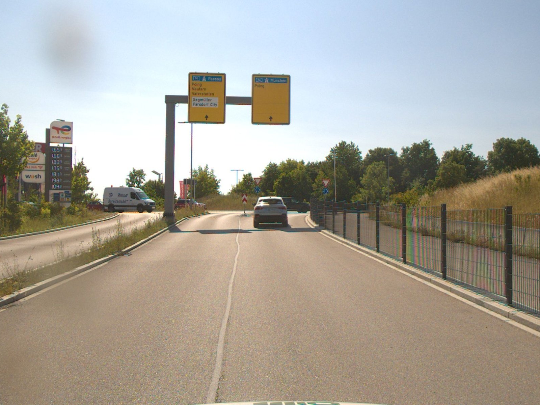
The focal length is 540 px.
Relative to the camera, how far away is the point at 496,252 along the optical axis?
16.5m

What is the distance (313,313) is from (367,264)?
5744mm

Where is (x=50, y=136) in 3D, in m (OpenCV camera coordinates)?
(-14.03, -4.01, 34.69)

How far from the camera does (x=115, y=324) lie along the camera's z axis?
6.85 m

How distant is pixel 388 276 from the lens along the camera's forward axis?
10.8 metres

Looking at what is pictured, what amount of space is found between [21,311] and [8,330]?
1.21 m

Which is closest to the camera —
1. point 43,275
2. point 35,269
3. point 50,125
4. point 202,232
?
point 43,275

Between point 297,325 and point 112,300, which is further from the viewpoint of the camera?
point 112,300

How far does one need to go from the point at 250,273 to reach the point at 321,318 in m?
4.48

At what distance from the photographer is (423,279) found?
10.6 meters

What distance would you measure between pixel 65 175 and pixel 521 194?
2725cm

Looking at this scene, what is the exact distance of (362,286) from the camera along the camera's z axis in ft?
31.9

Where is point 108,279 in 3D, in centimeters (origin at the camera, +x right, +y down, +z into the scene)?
(-322, 147, 1085)

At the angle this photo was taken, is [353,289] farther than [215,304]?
Yes

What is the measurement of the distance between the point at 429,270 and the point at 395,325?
4818 millimetres

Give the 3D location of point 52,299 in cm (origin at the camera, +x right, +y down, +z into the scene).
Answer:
(-349, 148, 871)

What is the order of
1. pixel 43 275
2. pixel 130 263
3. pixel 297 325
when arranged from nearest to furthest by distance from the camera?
pixel 297 325
pixel 43 275
pixel 130 263

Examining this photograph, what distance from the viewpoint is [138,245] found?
18.8m

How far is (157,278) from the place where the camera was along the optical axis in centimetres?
1095

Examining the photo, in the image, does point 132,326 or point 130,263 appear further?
point 130,263

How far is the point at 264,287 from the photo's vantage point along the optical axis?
957 cm

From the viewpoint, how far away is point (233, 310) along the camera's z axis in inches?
297

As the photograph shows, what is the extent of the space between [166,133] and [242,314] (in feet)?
89.2
